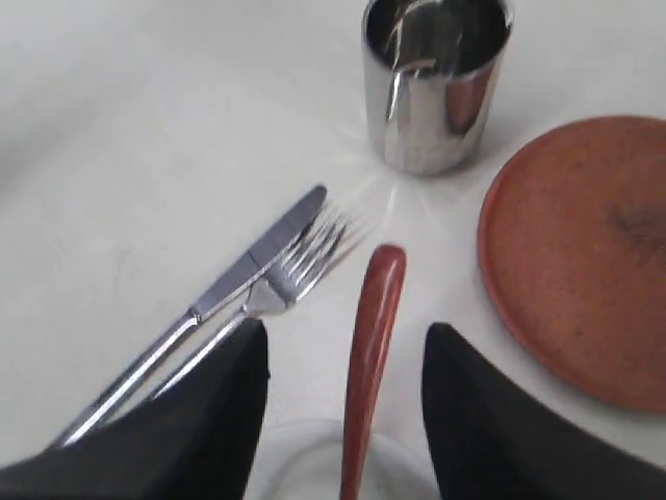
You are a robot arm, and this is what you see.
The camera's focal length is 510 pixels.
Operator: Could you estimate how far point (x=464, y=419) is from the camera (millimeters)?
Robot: Approximately 88 millimetres.
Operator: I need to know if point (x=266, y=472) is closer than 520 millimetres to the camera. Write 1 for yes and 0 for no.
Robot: 1
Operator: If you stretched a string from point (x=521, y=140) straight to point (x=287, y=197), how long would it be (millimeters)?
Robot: Approximately 137 millimetres.
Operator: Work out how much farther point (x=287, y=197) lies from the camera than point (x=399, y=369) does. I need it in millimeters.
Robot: Approximately 44 millimetres.
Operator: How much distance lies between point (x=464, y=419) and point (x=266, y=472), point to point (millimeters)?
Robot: Approximately 151 millimetres.
